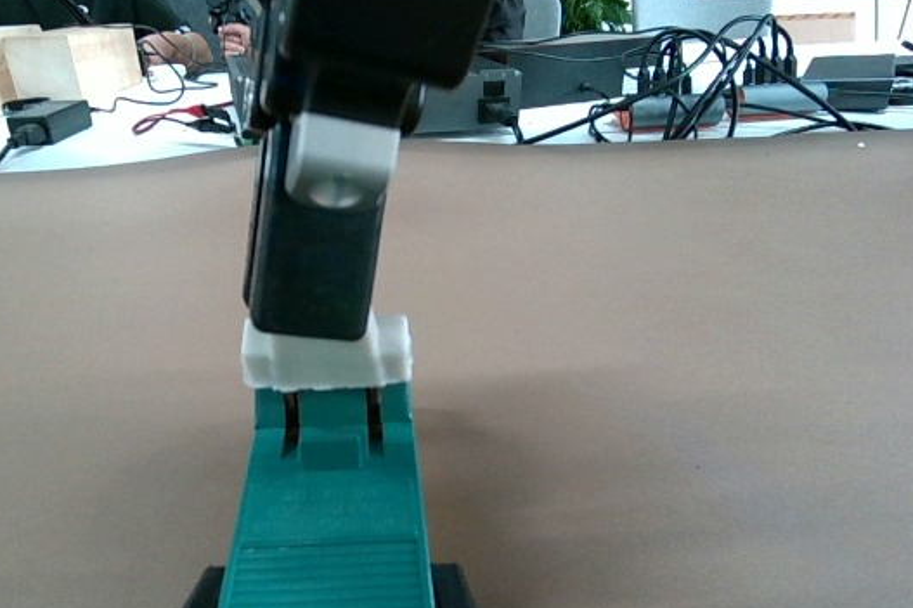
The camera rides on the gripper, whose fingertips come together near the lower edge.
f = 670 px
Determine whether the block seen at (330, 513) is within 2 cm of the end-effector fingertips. No.
